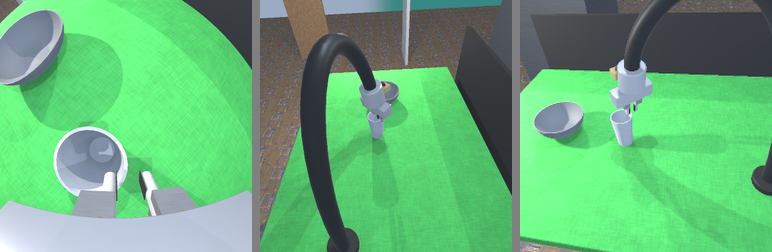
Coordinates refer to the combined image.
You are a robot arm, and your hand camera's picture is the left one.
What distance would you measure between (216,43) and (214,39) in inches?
0.59

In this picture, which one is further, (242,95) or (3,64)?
(242,95)

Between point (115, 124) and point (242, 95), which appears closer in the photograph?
point (115, 124)

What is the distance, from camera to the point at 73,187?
0.116m

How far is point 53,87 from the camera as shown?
8.65 inches

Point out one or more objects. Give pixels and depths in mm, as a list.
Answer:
- bowl (27, 47): 214 mm
- cup (88, 159): 198 mm

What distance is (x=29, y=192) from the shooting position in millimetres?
206

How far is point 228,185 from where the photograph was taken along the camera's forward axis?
0.770 feet

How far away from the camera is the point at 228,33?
0.280m

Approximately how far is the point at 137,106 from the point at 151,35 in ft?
0.520

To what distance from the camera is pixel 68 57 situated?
0.224 m

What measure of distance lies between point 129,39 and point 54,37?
156mm

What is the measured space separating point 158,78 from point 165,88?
0.079 ft

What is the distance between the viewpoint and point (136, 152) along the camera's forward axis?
224 millimetres

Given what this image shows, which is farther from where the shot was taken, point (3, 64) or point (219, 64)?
point (219, 64)

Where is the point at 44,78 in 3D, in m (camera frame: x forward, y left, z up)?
(0.219, 0.157, 0.094)

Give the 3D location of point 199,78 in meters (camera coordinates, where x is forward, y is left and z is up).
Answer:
(0.239, -0.151, 0.095)

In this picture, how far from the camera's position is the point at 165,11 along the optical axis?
245mm
